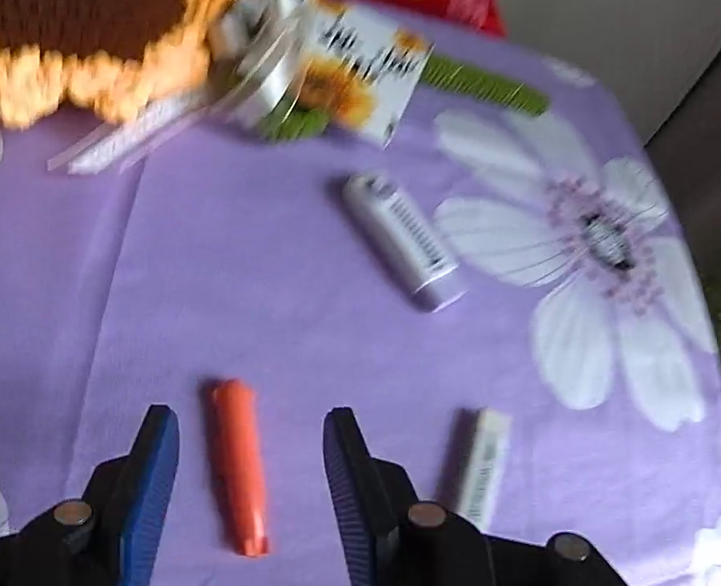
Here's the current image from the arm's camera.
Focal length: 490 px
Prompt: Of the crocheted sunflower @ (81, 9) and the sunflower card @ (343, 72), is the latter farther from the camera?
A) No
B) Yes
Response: B

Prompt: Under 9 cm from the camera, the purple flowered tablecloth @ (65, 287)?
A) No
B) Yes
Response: A

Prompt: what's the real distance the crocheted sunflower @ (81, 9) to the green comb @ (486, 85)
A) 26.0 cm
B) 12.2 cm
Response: A

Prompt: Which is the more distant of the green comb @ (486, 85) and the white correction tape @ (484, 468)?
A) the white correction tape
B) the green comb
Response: B

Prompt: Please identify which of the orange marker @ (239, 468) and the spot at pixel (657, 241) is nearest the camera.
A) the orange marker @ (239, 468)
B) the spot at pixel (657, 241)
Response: A

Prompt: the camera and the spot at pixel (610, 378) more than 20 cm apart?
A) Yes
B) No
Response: A

